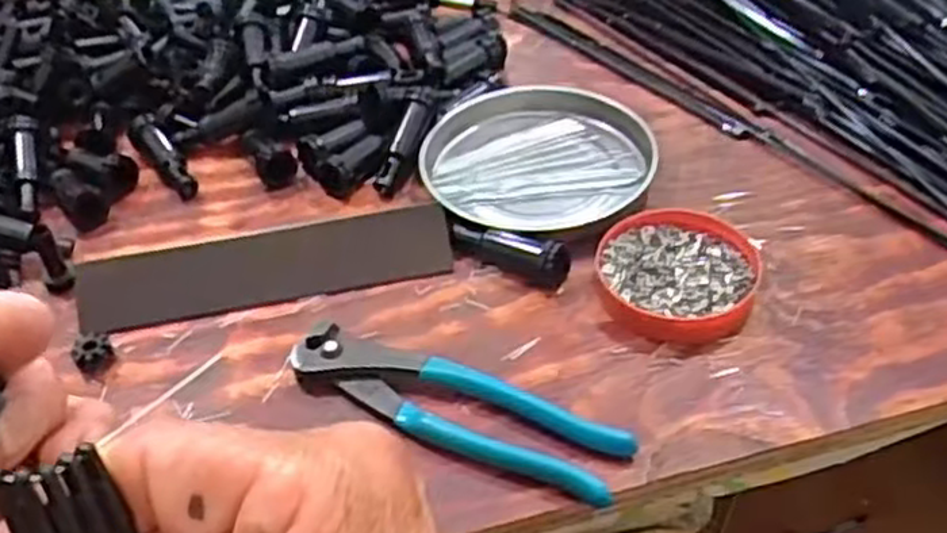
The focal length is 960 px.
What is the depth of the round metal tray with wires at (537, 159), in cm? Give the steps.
Endpoints: (418, 159), (658, 159)
Actual span ≈ 14.3 cm
Apparent span = 658 - 418 = 240 px
Depth = focal length · actual span / apparent span = 960 · 14.3 / 240 = 57.2 cm
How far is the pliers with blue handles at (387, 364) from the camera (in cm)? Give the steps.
Endpoints: (289, 359), (609, 489)
Actual span ≈ 15.9 cm
Apparent span = √((609 - 289)² + (489 - 359)²) = 345 px
Depth = focal length · actual span / apparent span = 960 · 15.9 / 345 = 44.2 cm
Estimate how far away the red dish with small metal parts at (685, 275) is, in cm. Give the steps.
Endpoints: (595, 276), (762, 276)
Actual span ≈ 8.6 cm
Apparent span = 762 - 595 = 167 px
Depth = focal length · actual span / apparent span = 960 · 8.6 / 167 = 49.4 cm
